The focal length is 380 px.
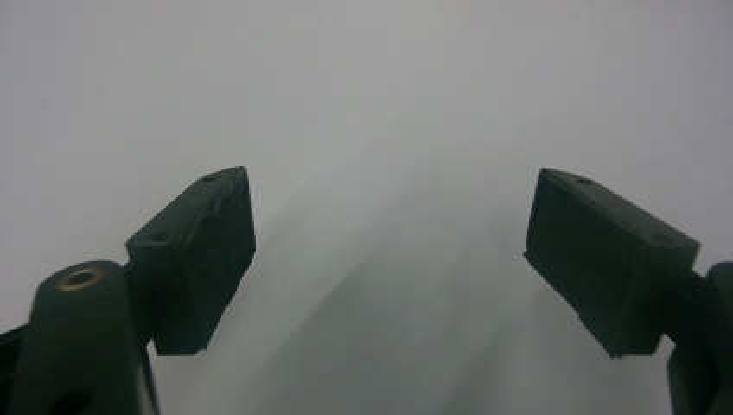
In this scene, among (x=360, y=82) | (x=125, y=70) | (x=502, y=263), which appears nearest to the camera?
(x=502, y=263)

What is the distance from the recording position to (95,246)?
14.0 centimetres

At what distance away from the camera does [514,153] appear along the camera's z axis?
13.7 centimetres

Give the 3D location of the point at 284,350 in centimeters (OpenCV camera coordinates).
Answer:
(-2.4, 4.2, 11.0)

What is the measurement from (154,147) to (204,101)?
0.032m

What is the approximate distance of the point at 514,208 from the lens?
0.409 ft

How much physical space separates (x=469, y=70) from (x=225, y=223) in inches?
5.00

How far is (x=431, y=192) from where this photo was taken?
133mm

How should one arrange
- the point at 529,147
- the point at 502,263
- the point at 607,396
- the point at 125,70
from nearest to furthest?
the point at 607,396
the point at 502,263
the point at 529,147
the point at 125,70

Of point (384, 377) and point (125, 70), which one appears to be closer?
point (384, 377)

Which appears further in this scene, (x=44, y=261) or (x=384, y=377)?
(x=44, y=261)

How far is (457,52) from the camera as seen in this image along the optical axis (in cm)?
17.1

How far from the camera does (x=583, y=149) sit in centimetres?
13.3

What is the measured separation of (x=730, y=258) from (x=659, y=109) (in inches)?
2.36

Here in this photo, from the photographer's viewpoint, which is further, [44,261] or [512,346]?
[44,261]

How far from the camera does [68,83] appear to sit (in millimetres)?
199

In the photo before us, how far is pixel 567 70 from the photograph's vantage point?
155mm

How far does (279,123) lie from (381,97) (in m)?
0.045

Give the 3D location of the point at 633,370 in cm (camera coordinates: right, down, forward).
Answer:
(6.9, 4.2, 9.5)

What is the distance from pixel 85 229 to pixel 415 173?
13.0 centimetres

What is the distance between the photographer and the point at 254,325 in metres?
0.115

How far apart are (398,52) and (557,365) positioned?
143 millimetres

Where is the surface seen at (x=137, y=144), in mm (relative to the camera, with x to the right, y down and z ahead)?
(-102, -28, 167)
